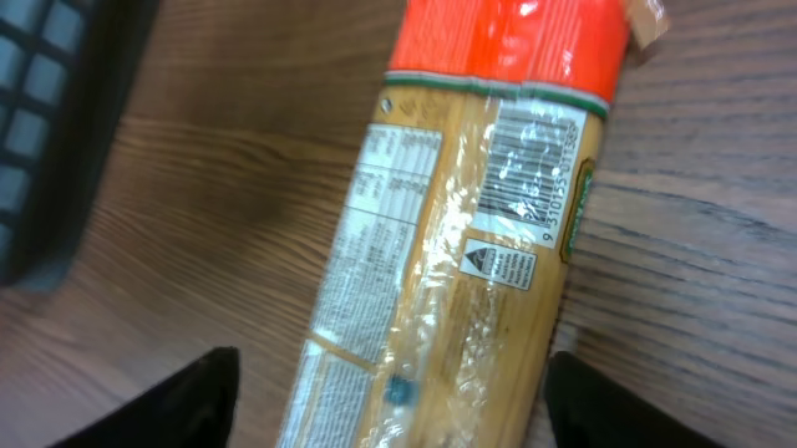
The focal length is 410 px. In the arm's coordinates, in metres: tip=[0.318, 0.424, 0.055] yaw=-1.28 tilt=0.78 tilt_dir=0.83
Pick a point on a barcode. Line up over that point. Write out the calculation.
Barcode: at (536, 131)
Going straight down, the gripper lands at: (444, 357)
Gap right in the picture ≈ 0.032 m
Gap up in the picture ≈ 0.069 m
Picture right, in the arm's axes = (cos(yaw), sin(yaw)) = (cos(-1.28), sin(-1.28)) = (0.287, -0.958)
Picture up, in the arm's axes = (-sin(yaw), cos(yaw)) = (0.958, 0.287)
Move = gap right × picture right + gap up × picture up = 0.032 × (0.287, -0.958) + 0.069 × (0.958, 0.287) = (0.075, -0.011) m
New position = tip + move = (0.318, 0.424) + (0.075, -0.011) = (0.393, 0.413) m
Length of the move = √(0.075² + (-0.011)²) = 0.076 m
Lined up to begin with (within 0.02 m)? 0.076 ≥ 0.02, so no
